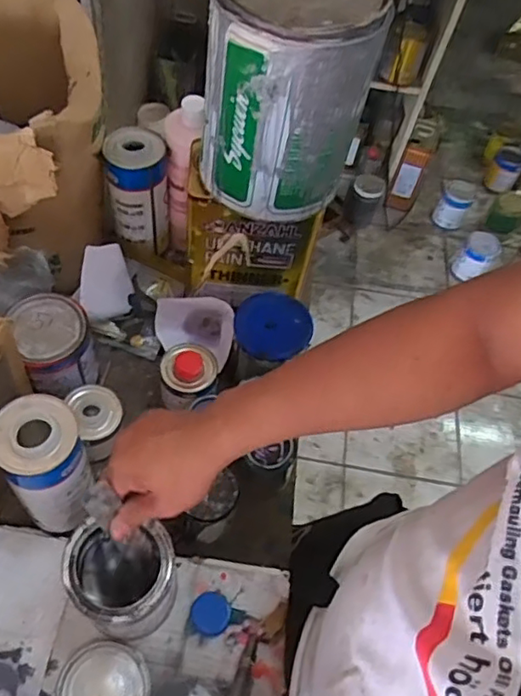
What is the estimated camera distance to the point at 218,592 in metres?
0.669

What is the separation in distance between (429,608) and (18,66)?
0.878m

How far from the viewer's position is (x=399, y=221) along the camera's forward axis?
7.087ft

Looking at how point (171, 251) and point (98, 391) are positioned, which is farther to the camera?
point (171, 251)

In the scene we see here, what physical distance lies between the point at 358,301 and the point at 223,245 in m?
1.171

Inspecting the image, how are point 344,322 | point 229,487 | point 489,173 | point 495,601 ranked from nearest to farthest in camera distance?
1. point 495,601
2. point 229,487
3. point 344,322
4. point 489,173

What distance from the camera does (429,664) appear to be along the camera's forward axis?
0.299 m

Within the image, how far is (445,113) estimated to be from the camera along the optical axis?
2401mm

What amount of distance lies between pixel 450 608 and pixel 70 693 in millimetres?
454

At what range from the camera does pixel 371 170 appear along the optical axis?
203.2 centimetres

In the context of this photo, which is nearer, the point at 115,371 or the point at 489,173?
the point at 115,371

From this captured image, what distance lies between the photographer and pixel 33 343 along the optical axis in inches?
26.64

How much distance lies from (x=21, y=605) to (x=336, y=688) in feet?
1.350

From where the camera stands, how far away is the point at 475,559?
322mm

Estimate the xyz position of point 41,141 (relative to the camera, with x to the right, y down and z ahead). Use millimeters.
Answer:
(-247, -232, 649)

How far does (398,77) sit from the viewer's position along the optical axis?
1.712 metres

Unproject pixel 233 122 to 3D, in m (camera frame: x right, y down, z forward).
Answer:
(-0.027, -0.221, 0.577)

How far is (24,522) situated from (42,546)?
0.144ft

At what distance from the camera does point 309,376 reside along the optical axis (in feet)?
1.485

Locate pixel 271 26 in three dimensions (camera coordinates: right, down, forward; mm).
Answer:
(8, -270, 499)

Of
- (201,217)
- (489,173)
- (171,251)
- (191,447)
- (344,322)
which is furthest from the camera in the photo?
(489,173)

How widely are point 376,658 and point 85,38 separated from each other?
0.787m

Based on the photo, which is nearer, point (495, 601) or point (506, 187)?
point (495, 601)
